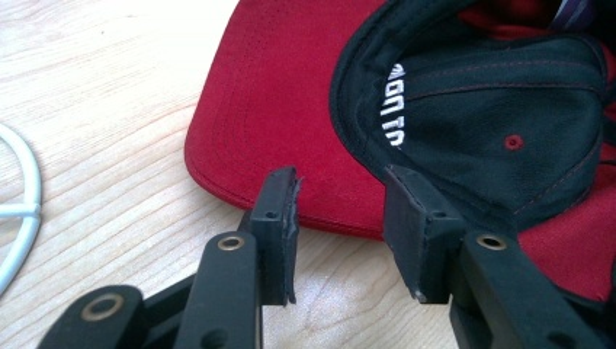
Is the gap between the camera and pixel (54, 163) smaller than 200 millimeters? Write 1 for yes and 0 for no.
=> 1
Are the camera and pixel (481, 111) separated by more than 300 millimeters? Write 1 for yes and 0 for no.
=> 0
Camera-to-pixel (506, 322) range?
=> 51 millimeters
